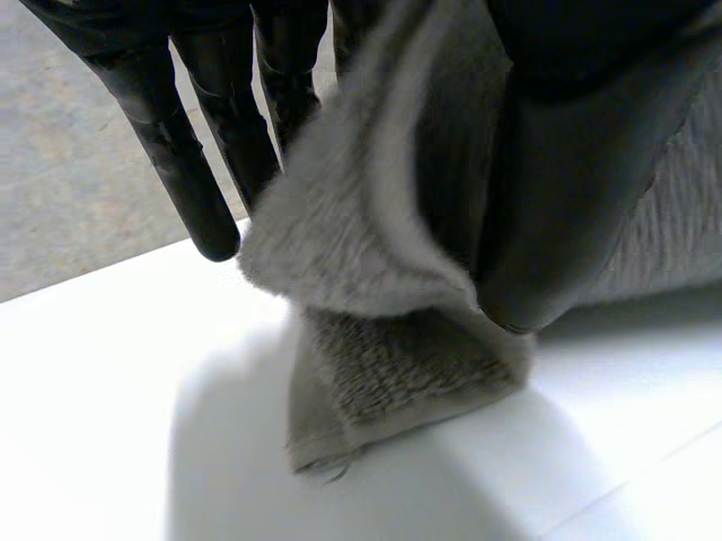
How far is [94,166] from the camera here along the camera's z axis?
1.669 ft

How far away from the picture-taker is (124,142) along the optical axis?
0.514 metres

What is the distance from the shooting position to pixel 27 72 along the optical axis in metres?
0.467

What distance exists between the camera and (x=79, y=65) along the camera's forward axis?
0.481 m

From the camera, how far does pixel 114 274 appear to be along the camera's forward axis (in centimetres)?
48.5

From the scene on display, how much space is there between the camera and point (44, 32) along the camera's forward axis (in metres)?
0.465

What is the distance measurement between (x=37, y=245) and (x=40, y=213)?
3.7 centimetres

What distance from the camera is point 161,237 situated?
1.809 feet

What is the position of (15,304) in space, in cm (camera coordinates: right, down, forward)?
(-37.5, 3.3, 47.5)

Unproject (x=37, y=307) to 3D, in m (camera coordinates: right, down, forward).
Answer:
(-0.331, 0.034, 0.448)

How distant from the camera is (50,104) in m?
0.480

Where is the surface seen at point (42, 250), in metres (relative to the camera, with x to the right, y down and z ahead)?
(-0.373, -0.027, 0.511)

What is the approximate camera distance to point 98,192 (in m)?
0.517

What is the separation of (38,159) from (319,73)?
34.2cm
